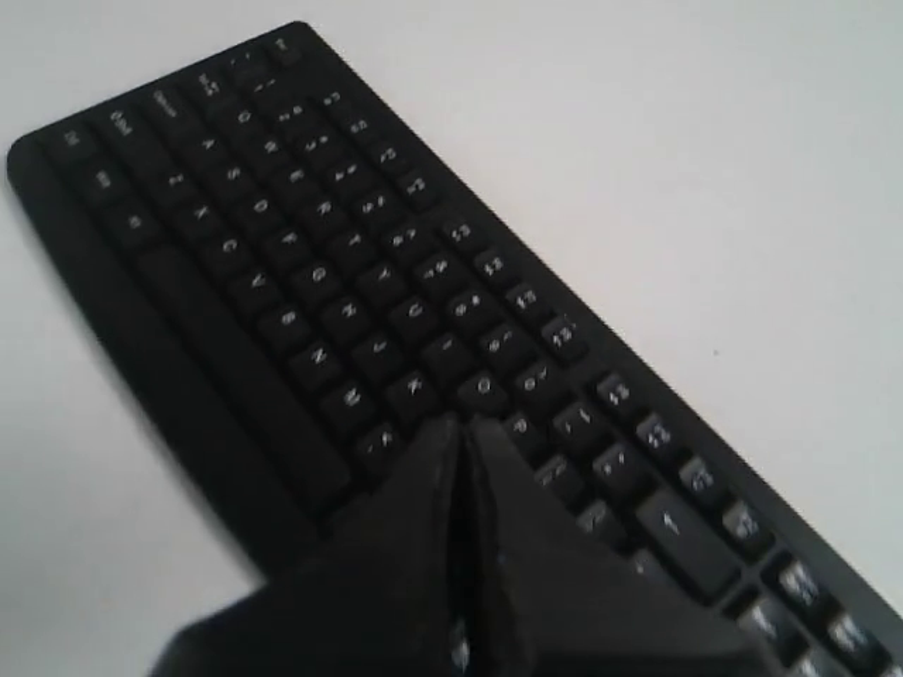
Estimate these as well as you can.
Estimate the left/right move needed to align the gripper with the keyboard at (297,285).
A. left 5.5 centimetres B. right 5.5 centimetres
A. left 5.5 centimetres
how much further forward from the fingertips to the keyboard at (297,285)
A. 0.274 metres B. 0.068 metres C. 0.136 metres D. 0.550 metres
C. 0.136 metres
